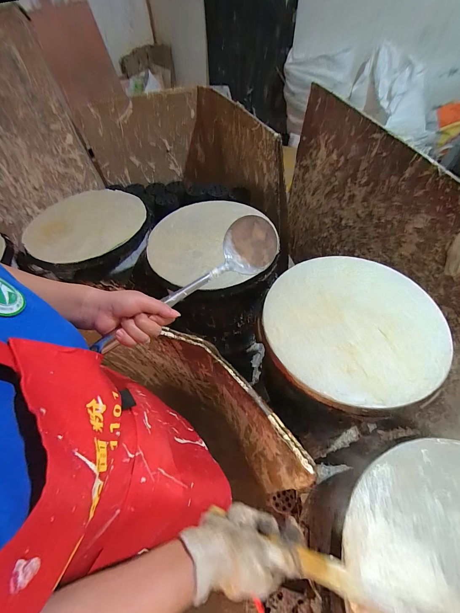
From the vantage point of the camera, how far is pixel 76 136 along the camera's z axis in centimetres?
129.6

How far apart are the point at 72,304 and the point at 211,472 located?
20.06 inches

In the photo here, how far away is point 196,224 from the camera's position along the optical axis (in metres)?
0.82

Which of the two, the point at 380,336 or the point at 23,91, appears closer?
the point at 380,336

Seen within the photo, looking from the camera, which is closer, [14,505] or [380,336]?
[14,505]

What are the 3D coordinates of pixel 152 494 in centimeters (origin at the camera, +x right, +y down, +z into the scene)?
(-12.1, 29.5, 41.1)

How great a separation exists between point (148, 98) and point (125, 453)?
157.6 cm

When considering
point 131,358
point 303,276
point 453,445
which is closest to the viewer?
point 453,445

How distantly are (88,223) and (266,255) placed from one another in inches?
27.19

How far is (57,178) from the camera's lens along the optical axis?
4.398 ft

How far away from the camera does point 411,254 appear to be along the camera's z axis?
818 mm

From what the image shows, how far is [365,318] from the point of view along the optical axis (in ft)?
1.87

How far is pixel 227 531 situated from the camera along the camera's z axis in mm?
326

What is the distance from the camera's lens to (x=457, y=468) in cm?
41.1

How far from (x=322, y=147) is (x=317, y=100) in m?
0.18

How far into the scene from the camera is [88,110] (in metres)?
1.28

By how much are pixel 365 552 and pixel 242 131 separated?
51.93 inches

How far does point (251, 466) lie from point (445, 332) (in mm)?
940

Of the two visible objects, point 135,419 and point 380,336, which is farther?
point 380,336

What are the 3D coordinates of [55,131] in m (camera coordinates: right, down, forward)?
(-0.832, -0.836, 1.249)

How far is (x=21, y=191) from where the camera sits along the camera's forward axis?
1.33 m

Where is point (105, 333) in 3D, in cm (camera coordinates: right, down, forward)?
(-17.0, 3.7, 35.9)

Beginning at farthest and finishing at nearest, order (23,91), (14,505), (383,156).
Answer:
(23,91) > (383,156) > (14,505)
